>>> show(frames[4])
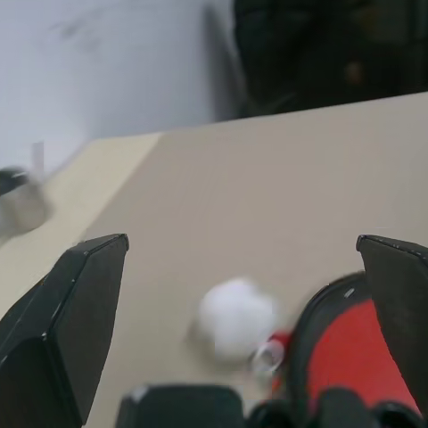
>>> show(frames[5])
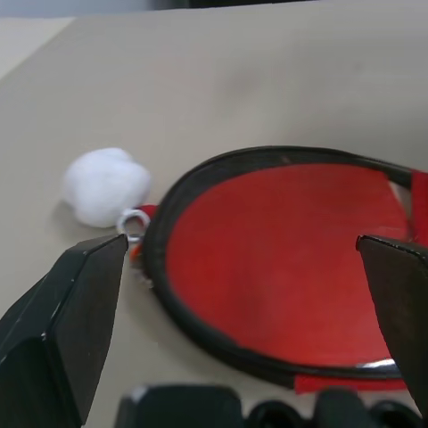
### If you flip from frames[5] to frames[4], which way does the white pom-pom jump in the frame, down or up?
down

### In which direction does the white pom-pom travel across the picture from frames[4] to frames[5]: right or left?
left

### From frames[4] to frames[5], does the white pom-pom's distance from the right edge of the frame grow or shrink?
grow

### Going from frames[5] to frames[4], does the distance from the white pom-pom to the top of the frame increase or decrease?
increase

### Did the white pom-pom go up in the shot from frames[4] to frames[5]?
yes

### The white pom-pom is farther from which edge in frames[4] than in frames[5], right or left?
left

